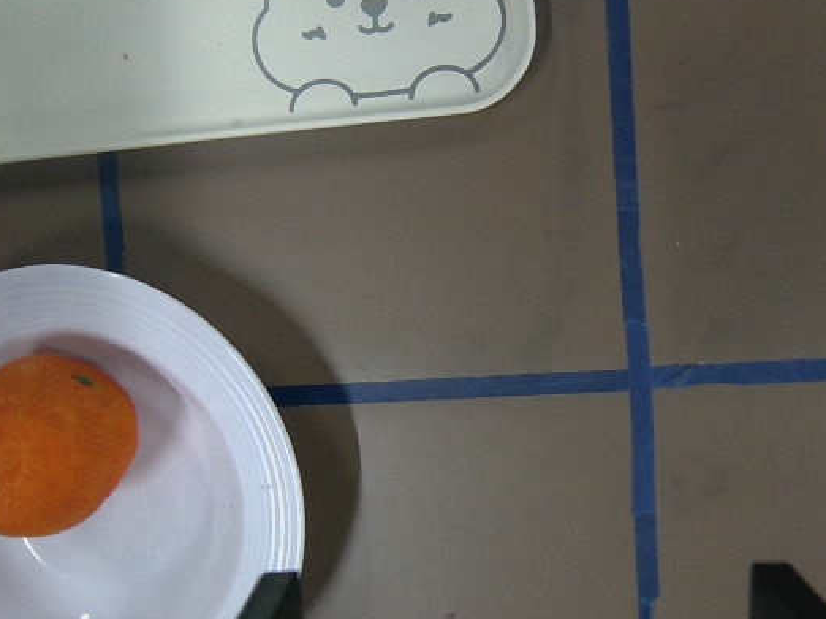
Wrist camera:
For alignment with the plate at (100, 607), what lateral step should the arm take?
(A) 19 cm to the left
(B) 19 cm to the right
=> A
Vertically, in the tool's frame, how far is it from the tool tip's line to the plate at (100, 607)?
(A) 11 cm up
(B) 11 cm down
=> B
What's the camera's distance to the plate at (100, 607)?
(A) 59 cm
(B) 36 cm
(C) 97 cm
(D) 22 cm
=> B
